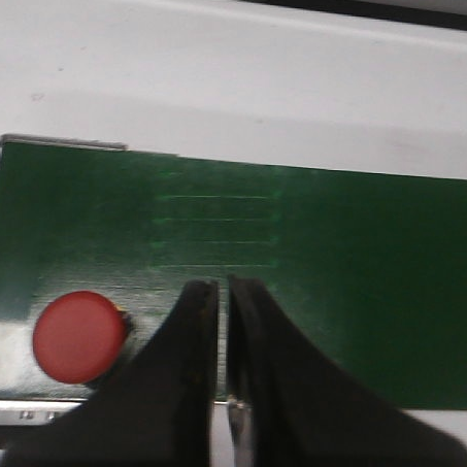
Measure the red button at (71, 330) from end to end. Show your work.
True size ≈ 4.1 cm
Edge pixels: (47, 306), (109, 367)
Size in pixels = sqrt((109 - 47)^2 + (367 - 306)^2) = 87 px
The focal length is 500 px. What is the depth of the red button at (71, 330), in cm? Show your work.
Depth = focal length * true size / size in pixels = 500 * 4.1 / 87 = 23.6 cm
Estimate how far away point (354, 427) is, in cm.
6.1
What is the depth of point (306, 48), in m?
0.447
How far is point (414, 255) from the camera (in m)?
0.322
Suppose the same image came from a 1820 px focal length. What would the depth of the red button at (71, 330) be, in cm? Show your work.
Depth = focal length * true size / size in pixels = 1820 * 4.1 / 87 = 85.8 cm
